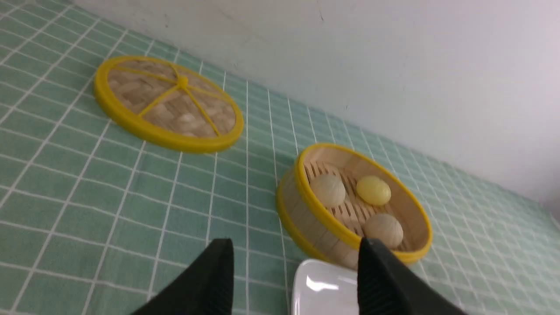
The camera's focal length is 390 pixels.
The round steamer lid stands 0.04 m high.
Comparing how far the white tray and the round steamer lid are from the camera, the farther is the round steamer lid.
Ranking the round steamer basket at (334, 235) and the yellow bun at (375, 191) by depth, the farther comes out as the yellow bun.
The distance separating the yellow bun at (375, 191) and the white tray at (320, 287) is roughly 0.20 m.
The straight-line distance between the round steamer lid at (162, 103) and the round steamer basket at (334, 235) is 0.30 m.
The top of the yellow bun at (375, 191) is 0.06 m above the counter.
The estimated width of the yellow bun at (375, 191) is 0.05 m.
